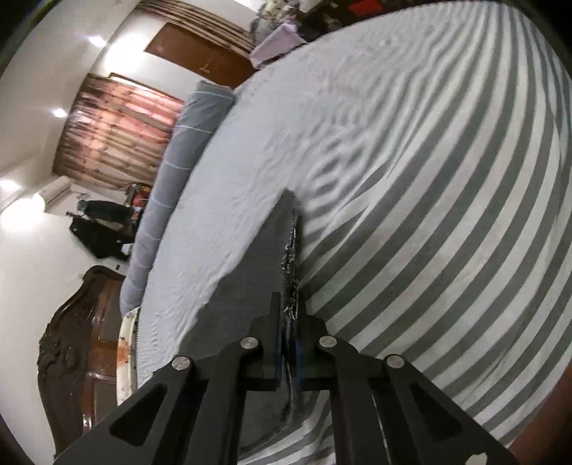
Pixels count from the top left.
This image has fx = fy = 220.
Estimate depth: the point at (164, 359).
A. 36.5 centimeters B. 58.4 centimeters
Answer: A
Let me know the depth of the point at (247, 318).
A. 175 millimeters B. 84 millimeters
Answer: A
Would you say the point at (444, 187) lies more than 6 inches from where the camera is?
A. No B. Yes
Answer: A
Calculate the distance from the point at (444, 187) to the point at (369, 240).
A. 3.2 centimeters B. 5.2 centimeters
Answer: B
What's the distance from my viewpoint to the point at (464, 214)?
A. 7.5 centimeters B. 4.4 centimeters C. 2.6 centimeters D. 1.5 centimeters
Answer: A
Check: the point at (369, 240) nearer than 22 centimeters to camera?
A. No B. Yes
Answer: B
